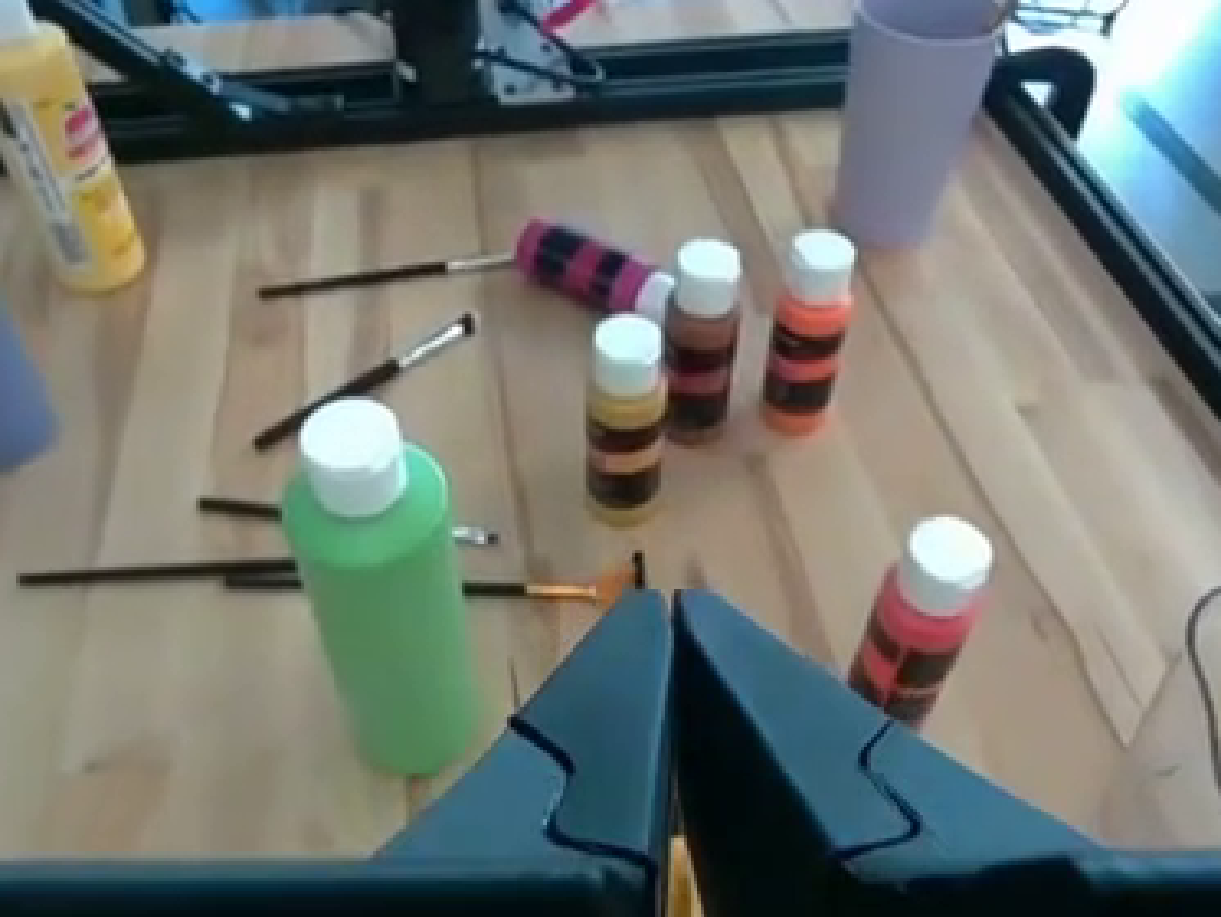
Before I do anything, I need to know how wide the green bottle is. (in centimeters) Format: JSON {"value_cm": 4.5}
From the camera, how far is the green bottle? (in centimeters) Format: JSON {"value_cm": 31.7}
